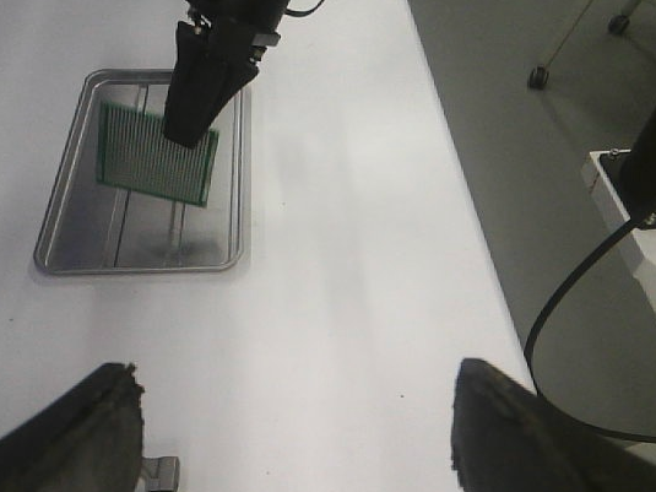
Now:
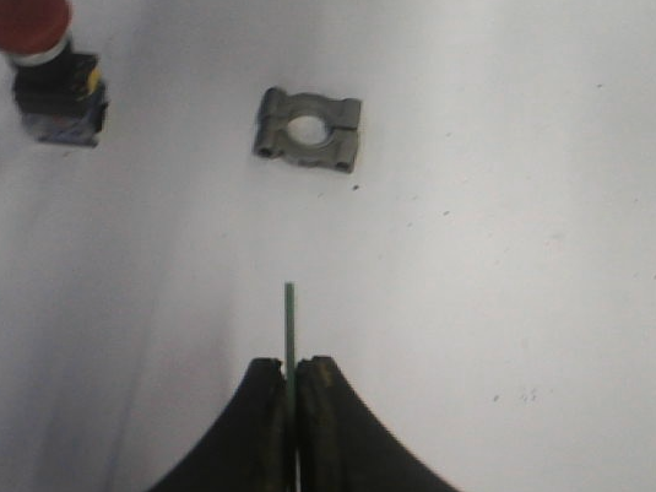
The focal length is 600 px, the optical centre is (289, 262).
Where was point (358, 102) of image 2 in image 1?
[175, 458]
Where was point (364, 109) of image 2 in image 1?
[187, 457]
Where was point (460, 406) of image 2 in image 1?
out of view
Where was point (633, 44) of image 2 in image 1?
[426, 347]
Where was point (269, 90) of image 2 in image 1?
hidden
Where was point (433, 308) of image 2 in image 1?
out of view
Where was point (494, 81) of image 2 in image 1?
[307, 405]
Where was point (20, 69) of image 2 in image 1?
out of view
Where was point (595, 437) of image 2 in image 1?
out of view
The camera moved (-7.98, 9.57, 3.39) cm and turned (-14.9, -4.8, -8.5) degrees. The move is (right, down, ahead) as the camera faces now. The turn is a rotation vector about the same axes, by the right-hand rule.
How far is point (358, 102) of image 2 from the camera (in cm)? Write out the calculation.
Match in image 1: (175, 458)
Lens distortion: small
Without the rotation = (175, 458) rotated by (14.9, 4.8, 8.5) degrees = (216, 280)
Disparity in y = 280 − 102 = 178 px
Pixels from centre = 280 − 262 = 18 px
Depth = (focal length × move down − pixels from centre × move ahead) ÷ disparity = (600 × 9.57 − 18 × 3.39) ÷ 178 = (5742 − 61.02) ÷ 178 = 5680.98 ÷ 178 = 31.9 cm
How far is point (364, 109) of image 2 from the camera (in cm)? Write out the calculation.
Match in image 1: (187, 457)
Lens distortion: small
Without the rotation = (187, 457) rotated by (14.9, 4.8, 8.5) degrees = (227, 281)
Disparity in y = 281 − 109 = 172 px
Pixels from centre = 281 − 262 = 19 px
Depth = (focal length × move down − pixels from centre × move ahead) ÷ disparity = (600 × 9.57 − 19 × 3.39) ÷ 172 = (5742 − 64.41) ÷ 172 = 5677.59 ÷ 172 = 33.0 cm
